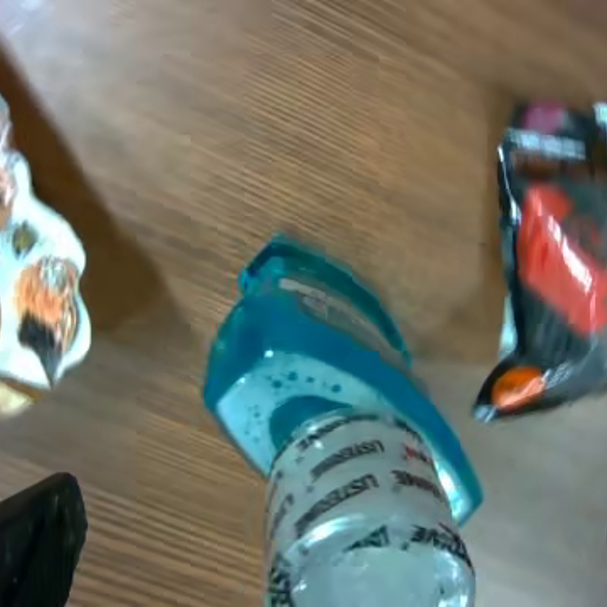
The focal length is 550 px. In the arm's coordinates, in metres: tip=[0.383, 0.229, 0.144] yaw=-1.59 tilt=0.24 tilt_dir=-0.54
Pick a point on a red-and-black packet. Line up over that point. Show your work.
Red-and-black packet: pixel (580, 253)
Where the gripper would land: (346, 503)
Error right in the image ≈ 0.108 m
Error up in the image ≈ 0.026 m
Image right, in the arm's axes = (cos(yaw), sin(yaw)) = (cos(-1.59), sin(-1.59)) = (-0.019, -1.000)
Image up, in the arm's axes = (-sin(yaw), cos(yaw)) = (1.000, -0.019)
Move = error right · image right + error up · image up = 0.108 · (-0.019, -1.000) + 0.026 · (1.000, -0.019) = (0.024, -0.108) m
New position = tip + move = (0.383, 0.229) + (0.024, -0.108) = (0.407, 0.121) m
Distance to move = √(0.024² + (-0.108)²) = 0.111 m
Lined up before the move (within 0.02 m)? 0.111 ≥ 0.02, so no
